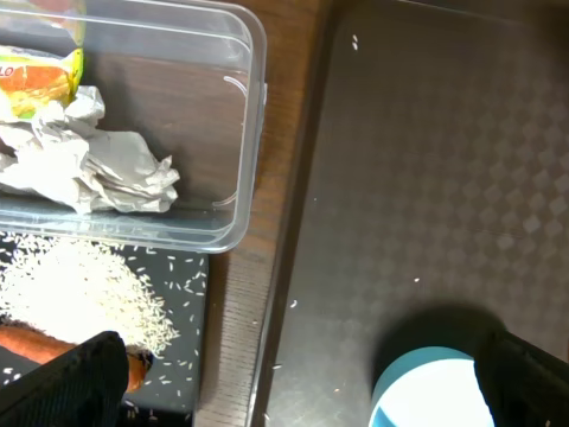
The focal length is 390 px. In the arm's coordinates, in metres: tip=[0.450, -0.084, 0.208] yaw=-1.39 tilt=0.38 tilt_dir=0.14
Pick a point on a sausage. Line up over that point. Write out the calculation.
Sausage: at (27, 343)
Where the gripper would land: (293, 236)
Gap right in the picture ≈ -0.213 m
Gap up in the picture ≈ -0.089 m
Picture right, in the arm's axes = (cos(yaw), sin(yaw)) = (cos(-1.39), sin(-1.39)) = (0.180, -0.984)
Picture up, in the arm's axes = (-sin(yaw), cos(yaw)) = (0.984, 0.180)
Move = gap right × picture right + gap up × picture up = -0.213 × (0.180, -0.984) + (-0.089) × (0.984, 0.180) = (-0.126, 0.194) m
New position = tip + move = (0.450, -0.084) + (-0.126, 0.194) = (0.324, 0.110) m
Length of the move = √((-0.126)² + 0.194²) = 0.231 m
Lined up before moving (within 0.02 m)? 0.231 ≥ 0.02, so no
